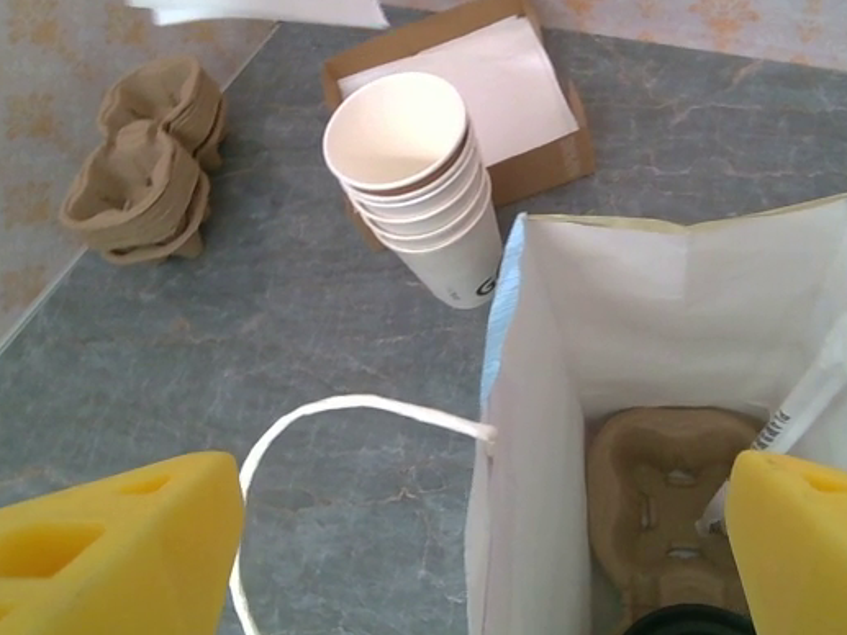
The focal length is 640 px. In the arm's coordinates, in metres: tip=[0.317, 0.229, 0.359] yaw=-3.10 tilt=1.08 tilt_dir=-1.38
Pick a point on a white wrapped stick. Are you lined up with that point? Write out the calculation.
White wrapped stick: at (803, 385)
Going straight down, the gripper lands at: (632, 626)
Error right in the picture ≈ 0.080 m
Error up in the picture ≈ 0.063 m
Picture right, in the arm's axes = (cos(yaw), sin(yaw)) = (cos(-3.10), sin(-3.10)) = (-0.999, -0.042)
Picture up, in the arm's axes = (-sin(yaw), cos(yaw)) = (0.042, -0.999)
Move = error right · picture right + error up · picture up = 0.080 · (-0.999, -0.042) + 0.063 · (0.042, -0.999) = (-0.077, -0.066) m
Target = tip + move = (0.317, 0.229) + (-0.077, -0.066) = (0.240, 0.163) m
Distance to move = √((-0.077)² + (-0.066)²) = 0.101 m
Lined up (within 0.02 m)? 0.101 ≥ 0.02, so no
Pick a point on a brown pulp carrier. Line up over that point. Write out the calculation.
Brown pulp carrier: at (664, 491)
Going straight down, the gripper lands at: (632, 626)
Error right in the picture ≈ 0.027 m
Error up in the picture ≈ 0.073 m
Picture right, in the arm's axes = (cos(yaw), sin(yaw)) = (cos(-3.10), sin(-3.10)) = (-0.999, -0.042)
Picture up, in the arm's axes = (-sin(yaw), cos(yaw)) = (0.042, -0.999)
Move = error right · picture right + error up · picture up = 0.027 · (-0.999, -0.042) + 0.073 · (0.042, -0.999) = (-0.024, -0.074) m
Target = tip + move = (0.317, 0.229) + (-0.024, -0.074) = (0.293, 0.155) m
Distance to move = √((-0.024)² + (-0.074)²) = 0.078 m
Lined up to begin with (within 0.02 m)? 0.078 ≥ 0.02, so no
